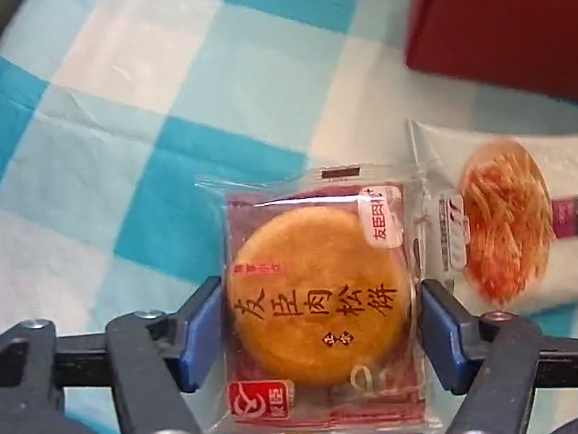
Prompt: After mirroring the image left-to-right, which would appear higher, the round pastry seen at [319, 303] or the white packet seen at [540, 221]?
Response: The white packet

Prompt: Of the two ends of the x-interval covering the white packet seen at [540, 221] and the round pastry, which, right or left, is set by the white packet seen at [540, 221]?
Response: Right

